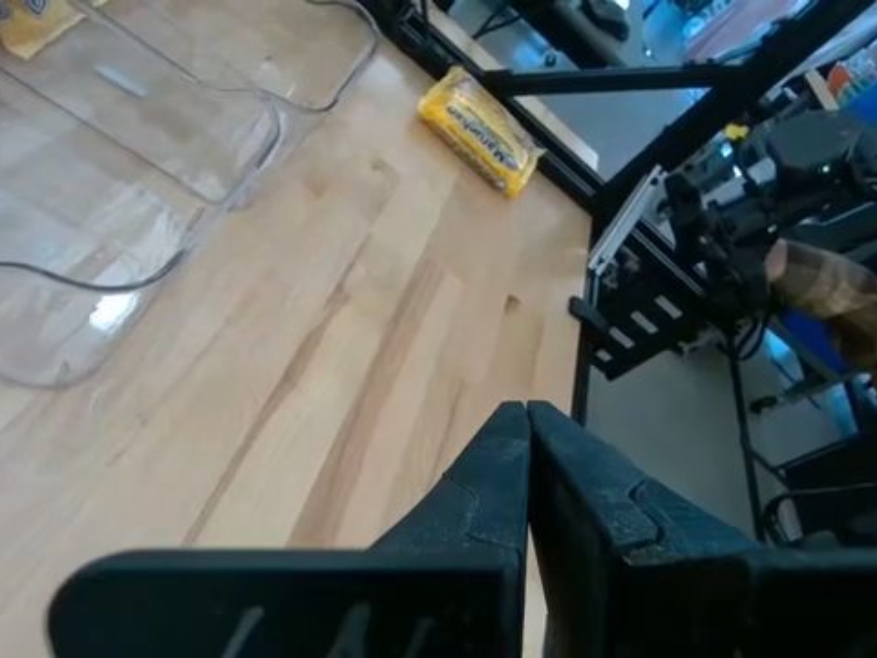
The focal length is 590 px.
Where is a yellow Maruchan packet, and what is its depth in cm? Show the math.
Location: (463, 112)
Edges: (434, 85), (529, 180)
Span in the image = √((529 - 434)² + (180 - 85)²) = 134 px
Actual span ≈ 14.2 cm
Distance from the camera = focal length · actual span / span in the image = 590 · 14.2 / 134 = 62.5 cm
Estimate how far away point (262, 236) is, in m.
0.412
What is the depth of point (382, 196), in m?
0.520
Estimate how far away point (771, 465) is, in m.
2.516
